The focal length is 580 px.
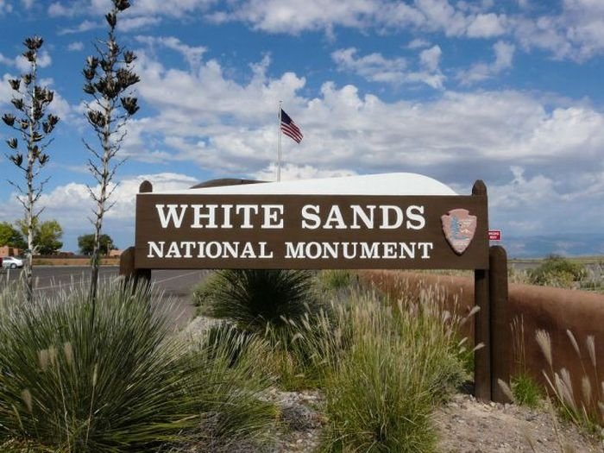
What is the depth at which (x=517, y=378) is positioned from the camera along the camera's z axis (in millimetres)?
6262

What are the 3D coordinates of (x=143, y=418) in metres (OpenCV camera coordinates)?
(-1.02, 1.24, 3.72)

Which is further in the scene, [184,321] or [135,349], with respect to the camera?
[184,321]

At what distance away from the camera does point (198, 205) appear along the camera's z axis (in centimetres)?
611

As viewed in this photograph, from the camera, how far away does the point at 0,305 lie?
13.7ft

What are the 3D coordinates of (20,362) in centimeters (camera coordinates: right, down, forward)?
(-174, 84, 356)

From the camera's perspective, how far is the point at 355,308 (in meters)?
5.10

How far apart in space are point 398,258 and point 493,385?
1614mm

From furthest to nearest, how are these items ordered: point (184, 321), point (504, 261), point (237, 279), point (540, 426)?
1. point (184, 321)
2. point (237, 279)
3. point (504, 261)
4. point (540, 426)

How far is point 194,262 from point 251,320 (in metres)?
1.36

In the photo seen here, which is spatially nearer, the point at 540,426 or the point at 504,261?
the point at 540,426

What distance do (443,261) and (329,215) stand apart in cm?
132

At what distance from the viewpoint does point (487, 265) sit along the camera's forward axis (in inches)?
244

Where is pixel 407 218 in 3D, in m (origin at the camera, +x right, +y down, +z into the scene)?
(1.14, -0.08, 6.21)

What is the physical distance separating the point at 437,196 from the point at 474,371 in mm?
2007

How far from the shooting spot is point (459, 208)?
6.24 m

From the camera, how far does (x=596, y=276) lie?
9.38 metres

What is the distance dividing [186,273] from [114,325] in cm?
3841

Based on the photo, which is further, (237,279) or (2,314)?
(237,279)

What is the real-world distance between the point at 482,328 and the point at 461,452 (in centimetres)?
190

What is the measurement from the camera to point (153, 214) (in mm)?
6086

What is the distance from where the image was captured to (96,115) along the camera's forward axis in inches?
518

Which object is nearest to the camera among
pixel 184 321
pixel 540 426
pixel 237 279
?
pixel 540 426
